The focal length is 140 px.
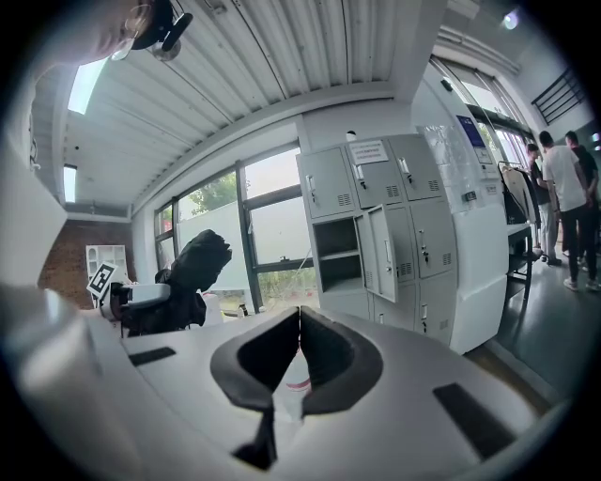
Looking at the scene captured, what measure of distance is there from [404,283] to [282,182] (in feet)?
5.15

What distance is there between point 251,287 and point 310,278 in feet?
2.42

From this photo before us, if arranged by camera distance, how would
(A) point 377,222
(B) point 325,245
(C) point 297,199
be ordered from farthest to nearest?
(C) point 297,199 → (B) point 325,245 → (A) point 377,222

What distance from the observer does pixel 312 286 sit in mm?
1566

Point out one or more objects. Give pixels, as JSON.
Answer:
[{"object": "white cabinet", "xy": [436, 240]}]

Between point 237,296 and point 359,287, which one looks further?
point 237,296

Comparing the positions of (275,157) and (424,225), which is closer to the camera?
(424,225)

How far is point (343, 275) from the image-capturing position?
1.10 meters

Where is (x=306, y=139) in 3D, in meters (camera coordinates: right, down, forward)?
(0.068, -0.993, 1.253)

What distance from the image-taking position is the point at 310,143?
1.25m

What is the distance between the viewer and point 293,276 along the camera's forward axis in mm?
1621

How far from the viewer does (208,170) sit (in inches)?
69.67

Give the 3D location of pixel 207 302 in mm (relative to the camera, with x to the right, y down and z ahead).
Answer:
(-971, 666, 1259)

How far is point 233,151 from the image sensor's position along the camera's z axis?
5.048 feet

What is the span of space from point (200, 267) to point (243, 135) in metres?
1.85

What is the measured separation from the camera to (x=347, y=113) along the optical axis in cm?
115.3

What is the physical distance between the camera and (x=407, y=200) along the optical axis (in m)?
0.67

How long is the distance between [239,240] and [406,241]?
1762 millimetres
